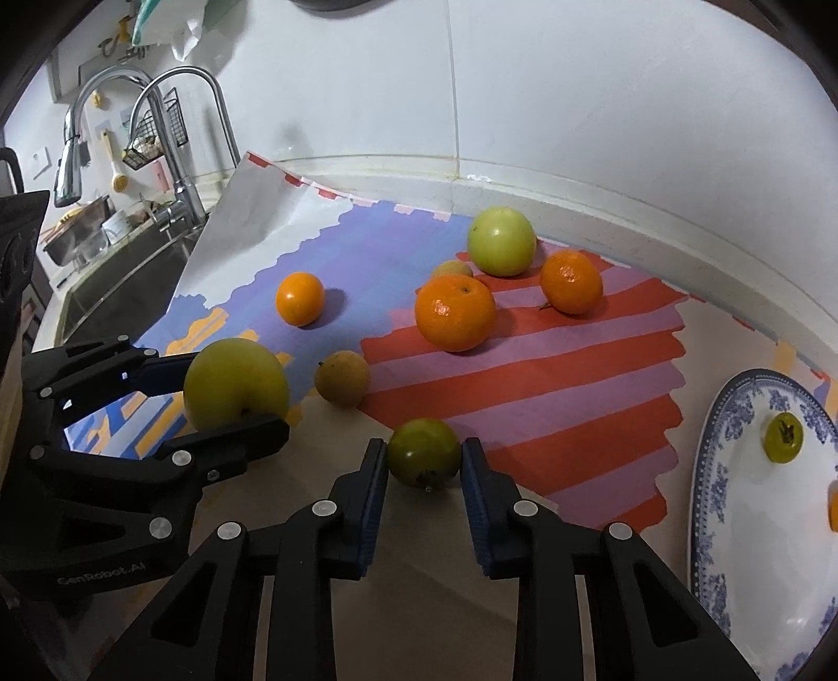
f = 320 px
Prompt: For my lab report, what is the width of the small orange near column 455, row 310?
Response: The small orange near column 455, row 310: about 4.1 cm.

Prompt: I want to know how far the large yellow-green apple near column 234, row 381 is from the camera.
Response: Estimated at 10.9 cm.

Prompt: How far is the small orange near column 455, row 310 located from the large yellow-green apple near column 234, row 381?
Response: ~10.3 cm

Prompt: At what distance from the camera does the small orange near column 455, row 310 appear?
Response: About 15.1 cm.

